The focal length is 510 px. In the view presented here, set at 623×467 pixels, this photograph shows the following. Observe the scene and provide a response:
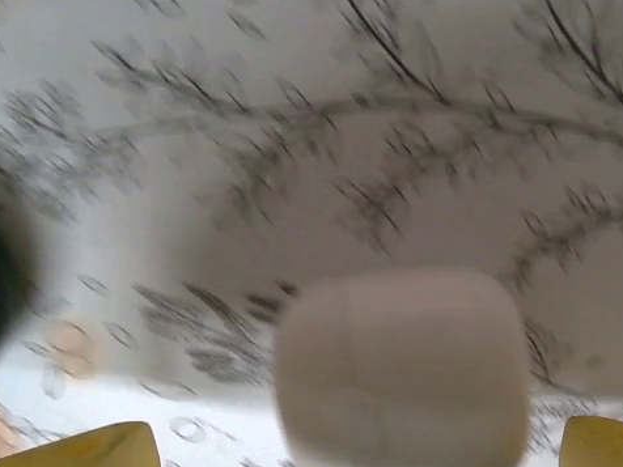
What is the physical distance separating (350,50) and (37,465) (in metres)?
0.080

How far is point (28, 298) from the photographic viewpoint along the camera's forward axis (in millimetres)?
108

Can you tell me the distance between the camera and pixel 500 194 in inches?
3.51

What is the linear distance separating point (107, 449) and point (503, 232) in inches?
2.98

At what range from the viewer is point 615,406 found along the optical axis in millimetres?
100

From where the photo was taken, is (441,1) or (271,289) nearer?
(441,1)

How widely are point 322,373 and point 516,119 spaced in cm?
5.4

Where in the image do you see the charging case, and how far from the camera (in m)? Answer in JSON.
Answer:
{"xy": [401, 372], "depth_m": 0.081}

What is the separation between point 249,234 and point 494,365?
50 millimetres

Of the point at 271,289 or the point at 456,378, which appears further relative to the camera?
the point at 271,289

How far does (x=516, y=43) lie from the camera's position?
8.1cm

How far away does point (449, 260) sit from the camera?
0.310 ft

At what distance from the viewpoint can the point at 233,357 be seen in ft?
0.351

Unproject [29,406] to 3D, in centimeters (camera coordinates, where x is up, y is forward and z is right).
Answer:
(-3.9, 11.8, -6.3)

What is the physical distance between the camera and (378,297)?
0.278 ft

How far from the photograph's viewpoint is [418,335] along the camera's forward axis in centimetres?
8.1

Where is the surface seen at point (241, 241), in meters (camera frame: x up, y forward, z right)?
(-0.002, 0.098, -0.013)
